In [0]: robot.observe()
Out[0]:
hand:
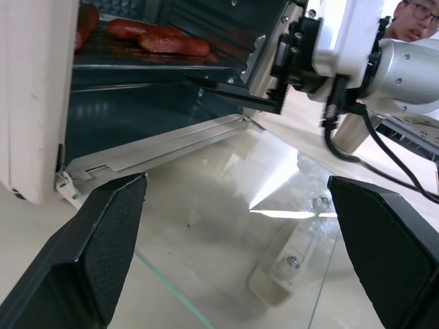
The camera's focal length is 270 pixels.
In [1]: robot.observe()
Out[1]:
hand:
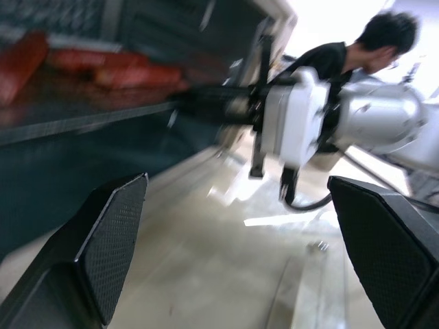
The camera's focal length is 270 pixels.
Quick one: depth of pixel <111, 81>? 8.5 inches
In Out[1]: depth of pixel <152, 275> 7.2 inches
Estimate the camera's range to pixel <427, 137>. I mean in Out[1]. 8.2 inches
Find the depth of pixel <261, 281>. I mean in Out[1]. 8.3 inches
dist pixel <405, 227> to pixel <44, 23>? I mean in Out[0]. 5.2 inches
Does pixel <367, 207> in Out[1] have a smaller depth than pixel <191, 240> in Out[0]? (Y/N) Y
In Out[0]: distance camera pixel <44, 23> 3.9 inches
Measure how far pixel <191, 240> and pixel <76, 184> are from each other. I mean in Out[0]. 3.6 inches
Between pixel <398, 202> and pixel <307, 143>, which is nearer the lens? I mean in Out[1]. pixel <398, 202>
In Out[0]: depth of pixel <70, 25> 4.1 inches
